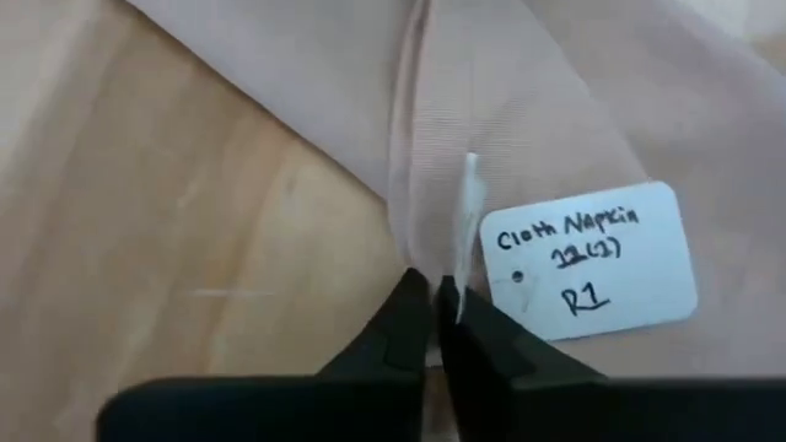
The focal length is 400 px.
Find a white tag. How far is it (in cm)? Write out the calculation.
Position in the image: (587, 255)
Edges: (576, 197), (601, 331)
Apparent span = √((601 − 576)² + (331 − 197)²) = 136 px
Actual span ≈ 3.4 cm
Depth = focal length × actual span / apparent span = 400 × 3.4 / 136 = 10.0 cm
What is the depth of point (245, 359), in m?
0.091
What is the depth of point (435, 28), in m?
0.110
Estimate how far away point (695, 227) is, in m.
0.111
